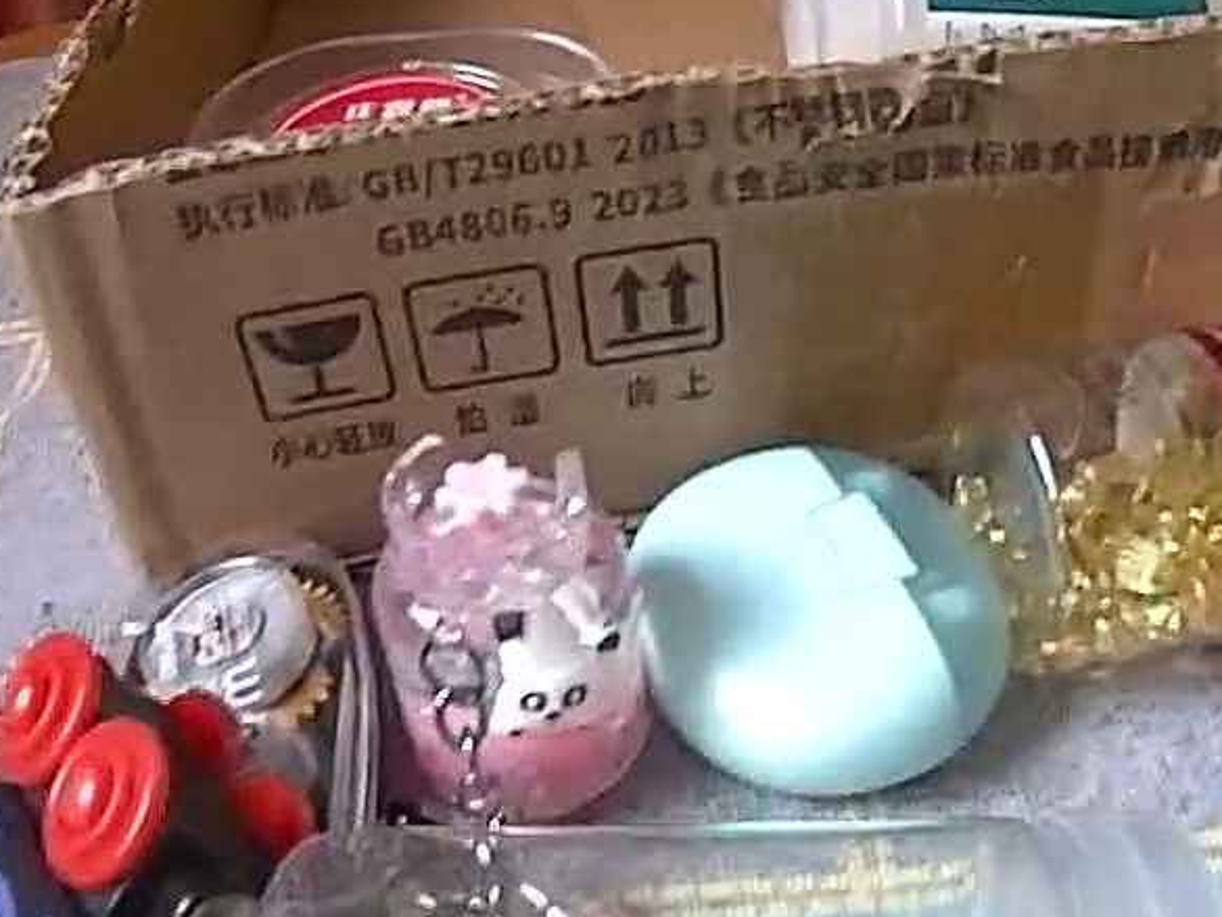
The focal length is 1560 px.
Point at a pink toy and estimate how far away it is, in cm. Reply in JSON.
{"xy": [498, 554], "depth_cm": 18.3}
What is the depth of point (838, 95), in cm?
19.6
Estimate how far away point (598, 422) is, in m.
0.23
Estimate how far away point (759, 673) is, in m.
0.20
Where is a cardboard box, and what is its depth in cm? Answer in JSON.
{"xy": [719, 251], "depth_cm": 21.0}
